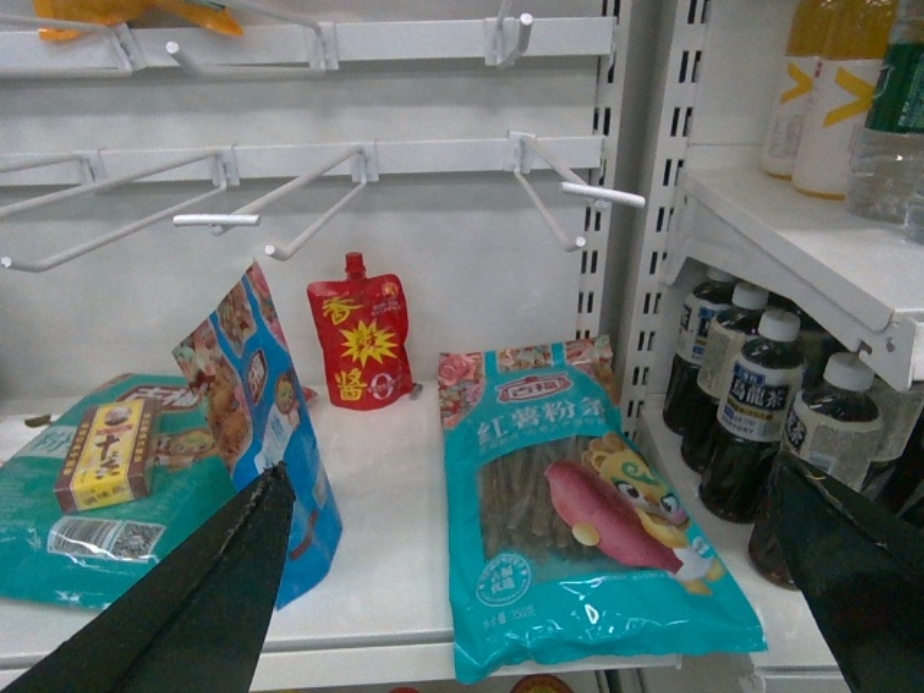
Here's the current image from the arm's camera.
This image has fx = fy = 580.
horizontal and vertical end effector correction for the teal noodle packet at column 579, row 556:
Right: 68 millimeters and down: 258 millimeters.
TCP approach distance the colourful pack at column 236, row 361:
237 millimeters.
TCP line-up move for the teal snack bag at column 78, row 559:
Left: 284 millimeters and down: 256 millimeters.
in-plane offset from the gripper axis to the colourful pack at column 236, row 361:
Left: 155 millimeters and down: 114 millimeters.
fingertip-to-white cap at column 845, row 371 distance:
413 millimeters.
